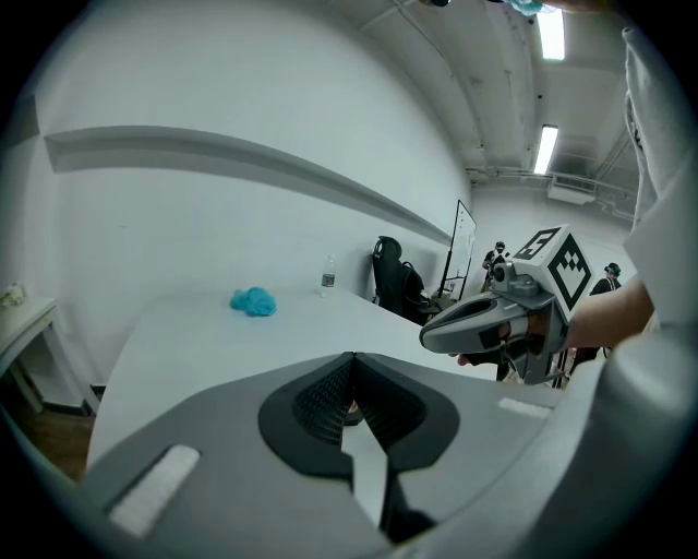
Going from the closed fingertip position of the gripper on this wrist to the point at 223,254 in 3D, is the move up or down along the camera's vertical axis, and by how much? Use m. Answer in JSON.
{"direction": "up", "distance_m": 0.172}

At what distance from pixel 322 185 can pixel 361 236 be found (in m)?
0.517

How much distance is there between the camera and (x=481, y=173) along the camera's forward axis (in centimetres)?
248.7

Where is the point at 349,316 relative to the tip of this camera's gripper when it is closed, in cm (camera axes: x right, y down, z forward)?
(-1.4, 11.1, 58.3)

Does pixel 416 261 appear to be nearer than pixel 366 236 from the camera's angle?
No

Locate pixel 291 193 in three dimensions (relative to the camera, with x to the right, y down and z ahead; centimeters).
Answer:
(-35.1, -49.8, 88.2)

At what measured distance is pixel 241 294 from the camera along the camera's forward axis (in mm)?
578

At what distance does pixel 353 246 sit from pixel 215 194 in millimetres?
985

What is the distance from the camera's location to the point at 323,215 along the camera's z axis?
105.9 cm

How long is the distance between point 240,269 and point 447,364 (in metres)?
1.019

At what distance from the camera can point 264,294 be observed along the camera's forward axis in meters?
0.603

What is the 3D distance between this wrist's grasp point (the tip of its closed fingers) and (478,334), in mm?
102

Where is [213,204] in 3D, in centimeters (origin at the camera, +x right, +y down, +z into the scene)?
(-67.7, -36.0, 63.1)

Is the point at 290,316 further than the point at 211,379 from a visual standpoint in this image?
Yes

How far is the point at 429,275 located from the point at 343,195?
1975 millimetres

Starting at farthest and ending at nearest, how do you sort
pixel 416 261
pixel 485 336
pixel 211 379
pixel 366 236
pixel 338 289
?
pixel 416 261 > pixel 366 236 > pixel 338 289 > pixel 211 379 > pixel 485 336

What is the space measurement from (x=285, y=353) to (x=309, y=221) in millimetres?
831

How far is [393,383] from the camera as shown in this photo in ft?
0.222

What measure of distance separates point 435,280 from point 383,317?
96.69 inches

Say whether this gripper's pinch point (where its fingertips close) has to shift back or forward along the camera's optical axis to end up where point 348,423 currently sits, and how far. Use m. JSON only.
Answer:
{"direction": "forward", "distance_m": 0.127}

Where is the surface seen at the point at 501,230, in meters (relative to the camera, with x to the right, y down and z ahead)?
(3.272, -1.025, 2.783)

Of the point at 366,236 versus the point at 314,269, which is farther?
the point at 366,236

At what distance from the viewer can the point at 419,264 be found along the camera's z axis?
7.128 ft

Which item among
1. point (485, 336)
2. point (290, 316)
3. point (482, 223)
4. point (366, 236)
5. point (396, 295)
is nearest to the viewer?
point (485, 336)

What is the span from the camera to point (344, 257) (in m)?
1.268

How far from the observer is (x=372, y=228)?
140.0 centimetres

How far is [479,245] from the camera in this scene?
3161mm
